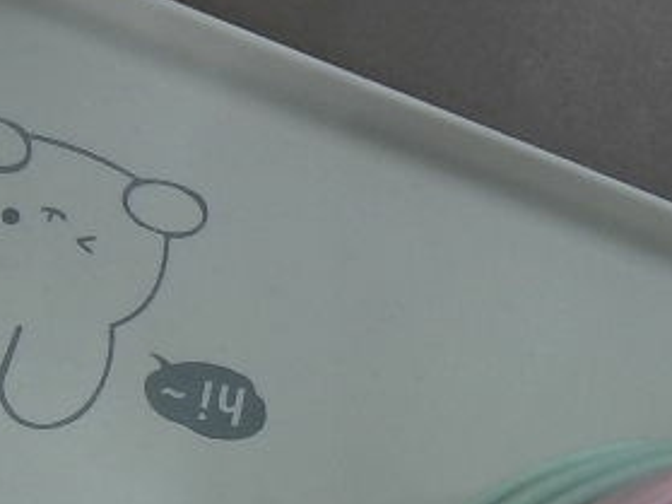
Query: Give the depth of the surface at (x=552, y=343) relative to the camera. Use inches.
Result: ~10.6 in
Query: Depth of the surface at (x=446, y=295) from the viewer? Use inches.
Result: ~10.4 in
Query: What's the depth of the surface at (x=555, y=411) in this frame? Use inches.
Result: ~10.5 in
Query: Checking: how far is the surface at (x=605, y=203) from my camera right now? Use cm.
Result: ~27.2 cm
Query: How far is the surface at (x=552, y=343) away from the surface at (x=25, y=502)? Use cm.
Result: ~12.7 cm
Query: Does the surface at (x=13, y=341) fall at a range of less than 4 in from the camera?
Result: no
